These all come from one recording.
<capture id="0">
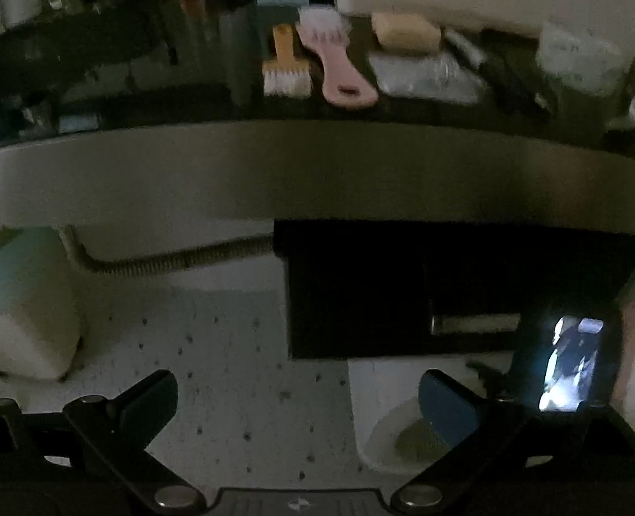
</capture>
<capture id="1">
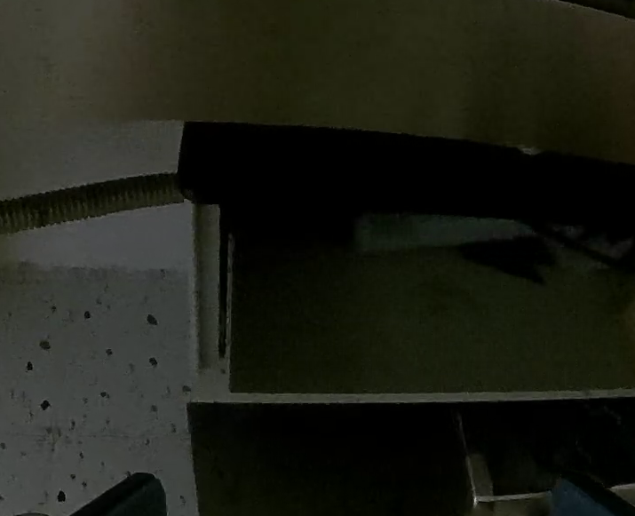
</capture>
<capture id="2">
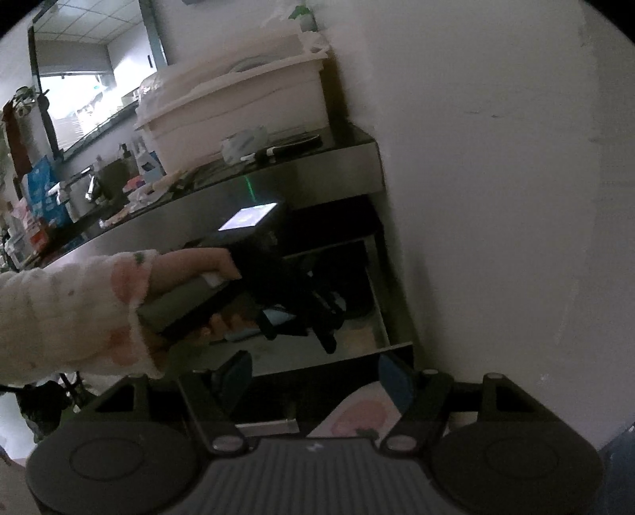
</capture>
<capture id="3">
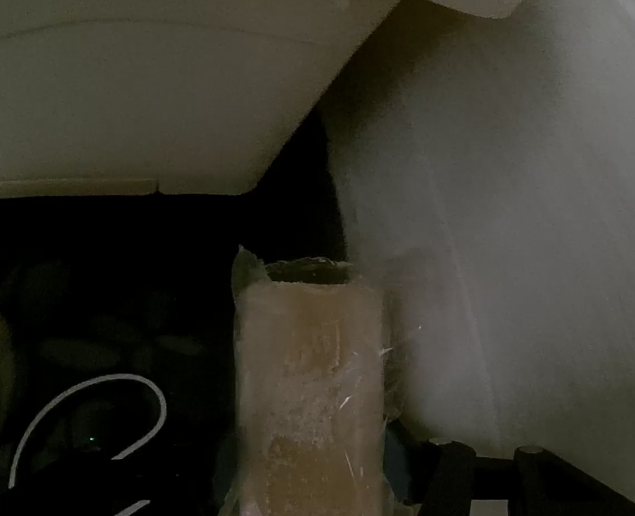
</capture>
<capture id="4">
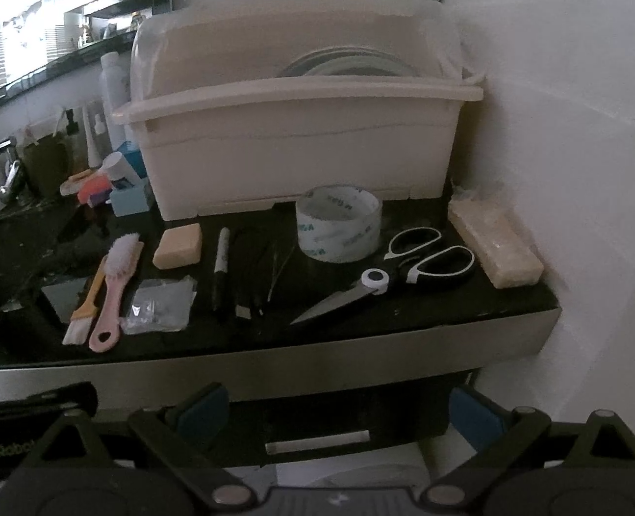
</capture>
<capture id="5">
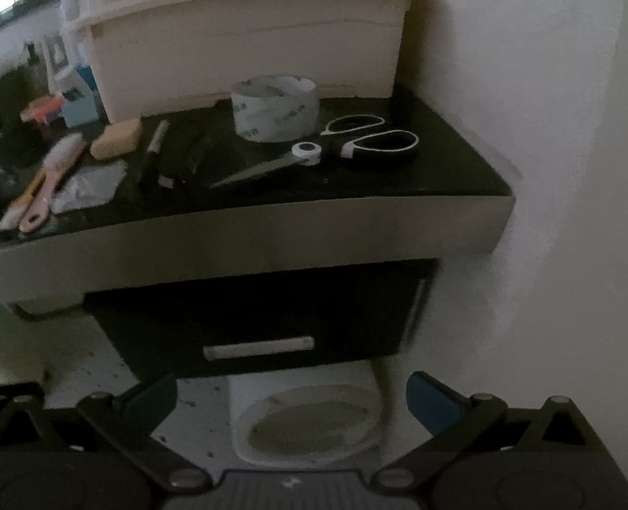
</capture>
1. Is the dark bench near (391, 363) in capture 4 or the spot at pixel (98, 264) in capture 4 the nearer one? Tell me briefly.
Going with the dark bench near (391, 363) in capture 4.
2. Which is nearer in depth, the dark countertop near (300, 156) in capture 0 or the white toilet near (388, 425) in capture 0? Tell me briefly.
The dark countertop, by the look of it.
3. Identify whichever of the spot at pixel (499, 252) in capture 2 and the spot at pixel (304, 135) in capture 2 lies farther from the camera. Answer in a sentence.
I'd go with the spot at pixel (304, 135) in capture 2.
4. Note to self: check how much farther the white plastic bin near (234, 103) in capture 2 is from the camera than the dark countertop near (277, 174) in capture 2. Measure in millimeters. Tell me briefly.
102 millimetres farther.
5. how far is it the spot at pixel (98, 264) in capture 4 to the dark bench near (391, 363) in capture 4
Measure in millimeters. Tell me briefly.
332 millimetres or so.
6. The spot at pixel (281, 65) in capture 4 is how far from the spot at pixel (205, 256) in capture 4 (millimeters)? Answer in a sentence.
That's roughly 228 millimetres.
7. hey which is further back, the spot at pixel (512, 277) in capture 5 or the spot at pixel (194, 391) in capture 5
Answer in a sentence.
The spot at pixel (194, 391) in capture 5 lies farther out.
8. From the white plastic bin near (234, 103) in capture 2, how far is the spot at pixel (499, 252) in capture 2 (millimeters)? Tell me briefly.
Roughly 530 millimetres in a straight line.
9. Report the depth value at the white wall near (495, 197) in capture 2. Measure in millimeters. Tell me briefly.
About 119 millimetres.
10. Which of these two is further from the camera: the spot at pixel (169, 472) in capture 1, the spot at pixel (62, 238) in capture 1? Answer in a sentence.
It would be the spot at pixel (62, 238) in capture 1.
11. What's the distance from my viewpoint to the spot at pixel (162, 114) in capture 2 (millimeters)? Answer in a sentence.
The depth is 443 millimetres.
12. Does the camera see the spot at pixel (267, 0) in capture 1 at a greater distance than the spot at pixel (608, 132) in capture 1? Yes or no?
No
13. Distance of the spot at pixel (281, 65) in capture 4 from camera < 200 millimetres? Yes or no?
No
